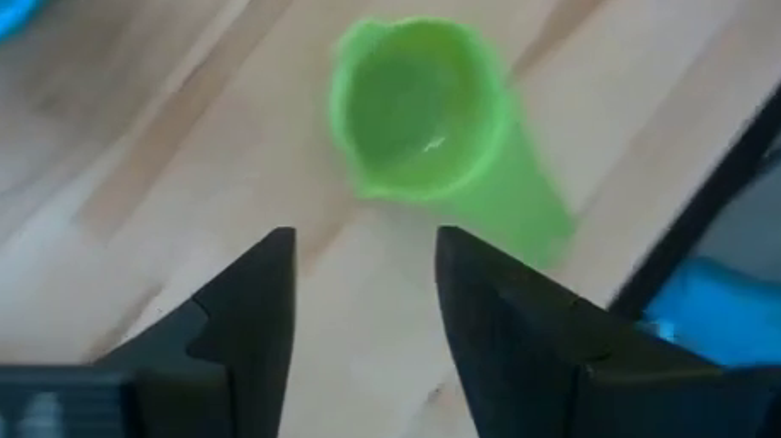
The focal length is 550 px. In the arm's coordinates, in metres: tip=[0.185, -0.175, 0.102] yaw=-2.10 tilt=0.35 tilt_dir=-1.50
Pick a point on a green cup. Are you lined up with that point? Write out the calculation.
Green cup: at (418, 118)
Where the gripper would land: (264, 164)
Offset right in the picture ≈ 0.060 m
Offset up in the picture ≈ 0.018 m
Picture right, in the arm's axes = (cos(yaw), sin(yaw)) = (cos(-2.10), sin(-2.10)) = (-0.505, -0.863)
Picture up, in the arm's axes = (-sin(yaw), cos(yaw)) = (0.863, -0.505)
Move = offset right * picture right + offset up * picture up = 0.060 * (-0.505, -0.863) + 0.018 * (0.863, -0.505) = (-0.015, -0.061) m
New position = tip + move = (0.185, -0.175) + (-0.015, -0.061) = (0.170, -0.236) m
Length of the move = sqrt((-0.015)^2 + (-0.061)^2) = 0.063 m
Lined up (within 0.02 m)? 0.063 >= 0.02, so no
